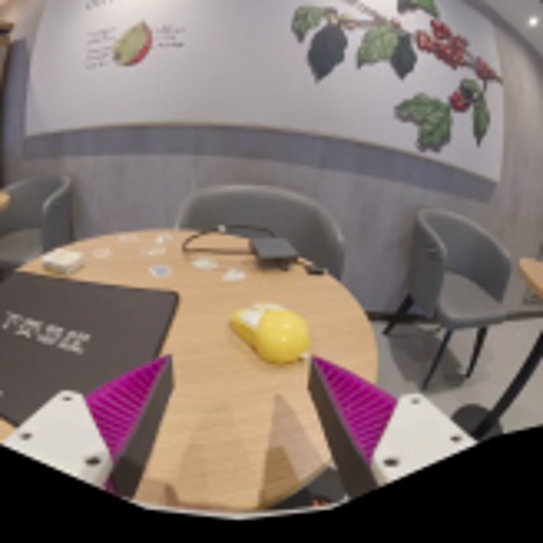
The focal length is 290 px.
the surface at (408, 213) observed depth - 152 cm
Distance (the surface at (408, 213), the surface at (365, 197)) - 30 cm
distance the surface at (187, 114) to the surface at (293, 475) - 144 cm
